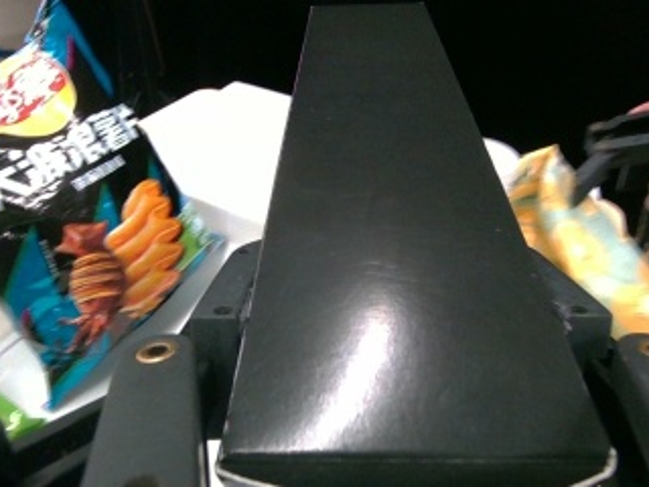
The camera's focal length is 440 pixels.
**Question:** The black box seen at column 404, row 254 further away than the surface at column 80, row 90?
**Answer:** no

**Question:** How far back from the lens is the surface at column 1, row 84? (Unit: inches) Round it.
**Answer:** roughly 10 in

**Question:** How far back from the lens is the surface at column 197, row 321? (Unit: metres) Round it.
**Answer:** roughly 0.08 m

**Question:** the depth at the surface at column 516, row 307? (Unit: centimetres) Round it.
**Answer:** roughly 7 cm

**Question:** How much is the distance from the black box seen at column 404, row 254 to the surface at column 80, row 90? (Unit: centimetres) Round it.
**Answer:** roughly 26 cm

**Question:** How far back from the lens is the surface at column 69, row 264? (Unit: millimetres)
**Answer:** roughly 245 mm

